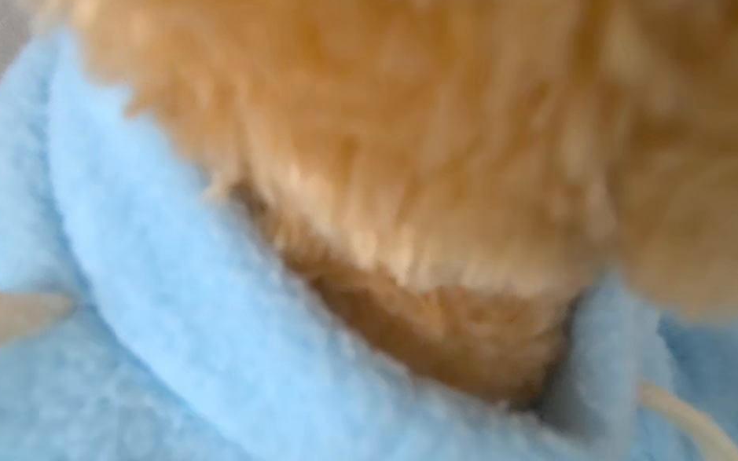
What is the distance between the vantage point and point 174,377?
5.6cm

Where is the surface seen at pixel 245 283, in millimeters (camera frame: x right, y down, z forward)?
(-14, 5, 55)

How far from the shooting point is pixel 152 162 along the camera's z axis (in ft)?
0.188

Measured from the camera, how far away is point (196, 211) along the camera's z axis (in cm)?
5.6

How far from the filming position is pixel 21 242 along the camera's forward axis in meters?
0.060

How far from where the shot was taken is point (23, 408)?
0.052m

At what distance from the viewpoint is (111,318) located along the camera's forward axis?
5.8 cm

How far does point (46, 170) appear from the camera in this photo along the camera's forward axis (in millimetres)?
63

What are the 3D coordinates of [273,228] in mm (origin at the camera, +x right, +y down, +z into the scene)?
(-11, 0, 57)

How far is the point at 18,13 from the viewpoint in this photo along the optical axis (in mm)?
210

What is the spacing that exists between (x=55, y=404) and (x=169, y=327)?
0.55 inches

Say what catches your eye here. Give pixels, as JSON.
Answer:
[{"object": "bear", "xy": [484, 2]}]
